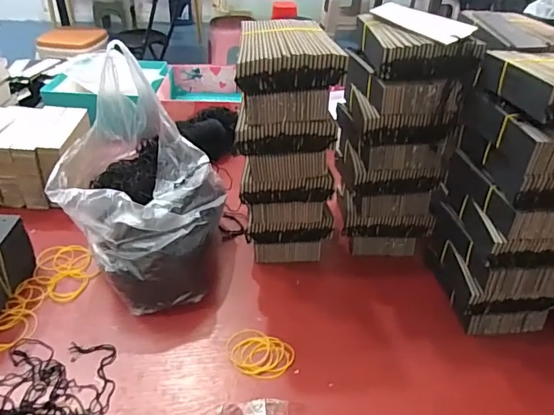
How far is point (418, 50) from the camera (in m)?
0.51
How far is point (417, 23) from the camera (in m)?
0.51
